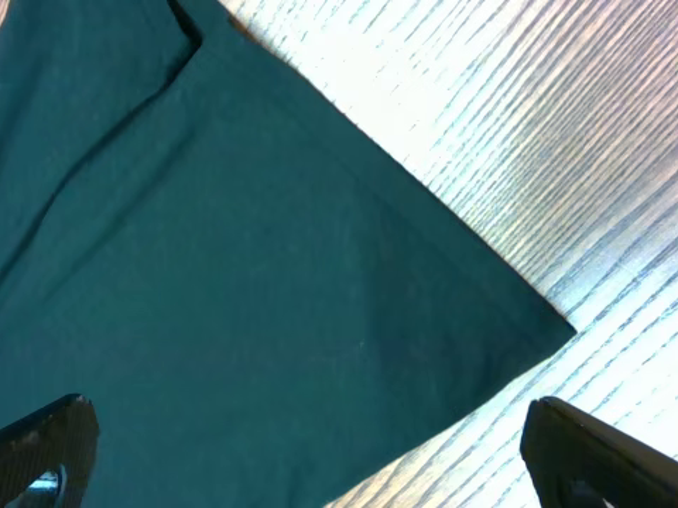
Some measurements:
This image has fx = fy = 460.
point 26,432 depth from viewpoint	0.07m
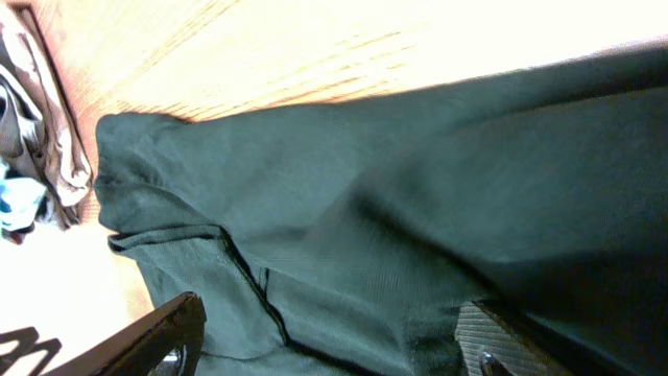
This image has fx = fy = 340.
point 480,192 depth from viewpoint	0.11m
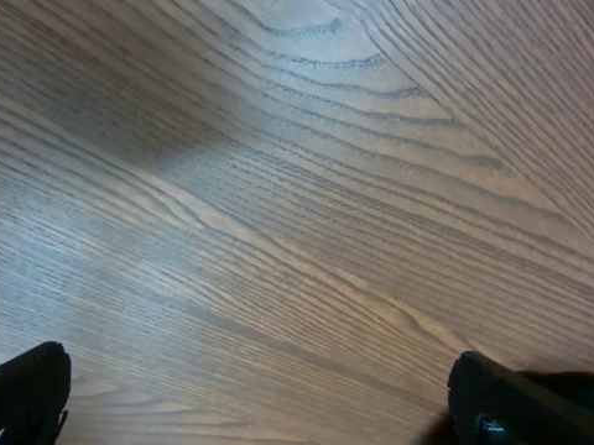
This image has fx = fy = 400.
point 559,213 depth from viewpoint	0.31m
